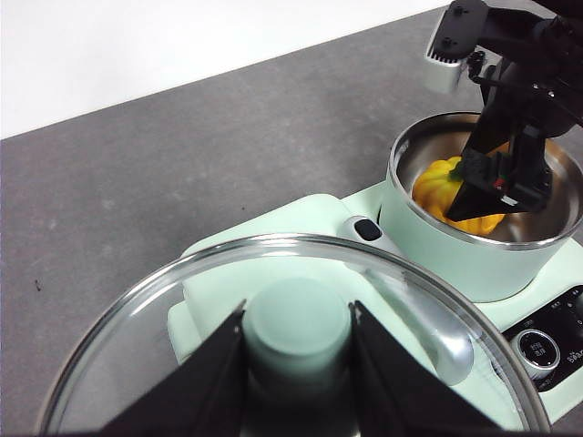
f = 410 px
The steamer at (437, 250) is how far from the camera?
Approximately 12.7 in.
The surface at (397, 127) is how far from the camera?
Approximately 23.6 in.
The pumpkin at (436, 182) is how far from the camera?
Approximately 14.0 in.
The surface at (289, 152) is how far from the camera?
Approximately 22.3 in.
